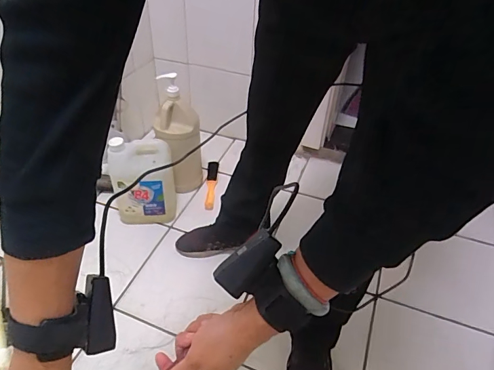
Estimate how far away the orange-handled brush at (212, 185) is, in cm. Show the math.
Edge pixels: (213, 161), (209, 210)
Physical size parallel to the image plane ≈ 16.8 cm
Size in the image = √((213 - 209)² + (210 - 161)²) = 49 px
Focal length ≈ 380 px
Distance = focal length × physical size / size in the image = 380 × 16.8 / 49 = 130.3 cm
